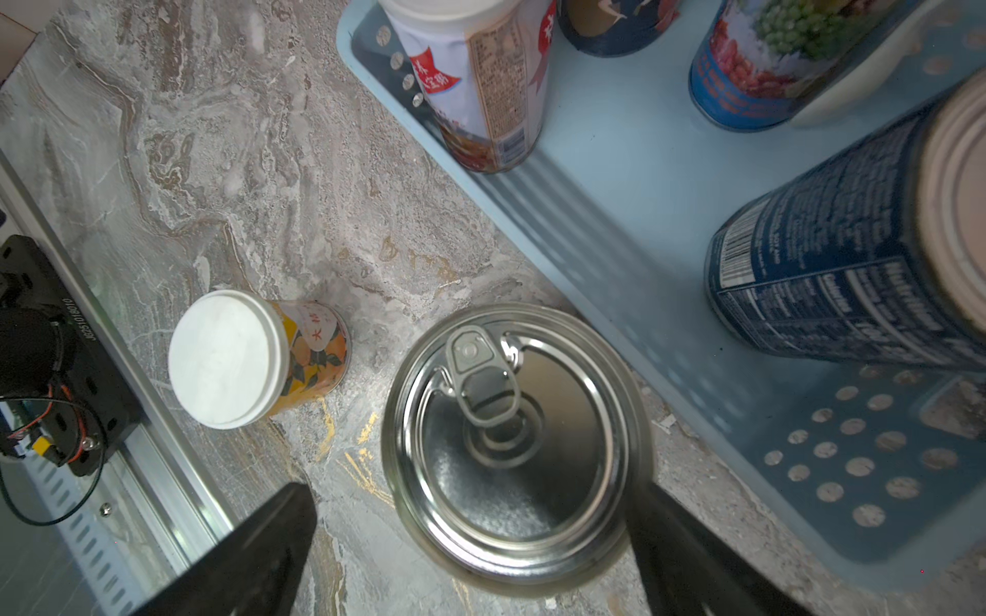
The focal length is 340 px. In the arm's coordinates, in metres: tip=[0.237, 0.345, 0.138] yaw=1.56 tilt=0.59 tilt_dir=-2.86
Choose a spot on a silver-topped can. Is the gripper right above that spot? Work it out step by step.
Silver-topped can: pixel (515, 448)
Going straight down, the gripper lands at: (487, 475)
Gap right in the image ≈ 0.010 m
Gap up in the image ≈ 0.008 m
Image right, in the arm's axes = (cos(yaw), sin(yaw)) = (cos(1.56), sin(1.56)) = (0.011, 1.000)
Image up, in the arm's axes = (-sin(yaw), cos(yaw)) = (-1.000, 0.011)
Move = gap right × image right + gap up × image up = 0.010 × (0.011, 1.000) + 0.008 × (-1.000, 0.011) = (-0.008, 0.010) m
Goal = tip + move = (0.237, 0.345) + (-0.008, 0.010) = (0.229, 0.355) m
Length of the move = √((-0.008)² + 0.010²) = 0.013 m
Lined up (within 0.02 m)? 0.013 < 0.02, so yes
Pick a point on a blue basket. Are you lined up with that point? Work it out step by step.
Blue basket: pixel (614, 176)
Going straight down, the gripper lands at: (487, 475)
Gap right in the image ≈ 0.064 m
Gap up in the image ≈ 0.136 m
Image right, in the arm's axes = (cos(yaw), sin(yaw)) = (cos(1.56), sin(1.56)) = (0.011, 1.000)
Image up, in the arm's axes = (-sin(yaw), cos(yaw)) = (-1.000, 0.011)
Move = gap right × image right + gap up × image up = 0.064 × (0.011, 1.000) + 0.136 × (-1.000, 0.011) = (-0.135, 0.065) m
Goal = tip + move = (0.237, 0.345) + (-0.135, 0.065) = (0.102, 0.410) m
Length of the move = √((-0.135)² + 0.065²) = 0.150 m
Lined up (within 0.02 m)? 0.150 ≥ 0.02, so no
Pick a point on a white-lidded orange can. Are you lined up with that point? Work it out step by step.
White-lidded orange can: pixel (229, 357)
Going straight down, the gripper lands at: (487, 475)
Gap right in the image ≈ -0.136 m
Gap up in the image ≈ 0.032 m
Image right, in the arm's axes = (cos(yaw), sin(yaw)) = (cos(1.56), sin(1.56)) = (0.011, 1.000)
Image up, in the arm's axes = (-sin(yaw), cos(yaw)) = (-1.000, 0.011)
Move = gap right × image right + gap up × image up = -0.136 × (0.011, 1.000) + 0.032 × (-1.000, 0.011) = (-0.033, -0.136) m
Goal = tip + move = (0.237, 0.345) + (-0.033, -0.136) = (0.204, 0.209) m
Length of the move = √((-0.033)² + (-0.136)²) = 0.140 m
Lined up (within 0.02 m)? 0.140 ≥ 0.02, so no
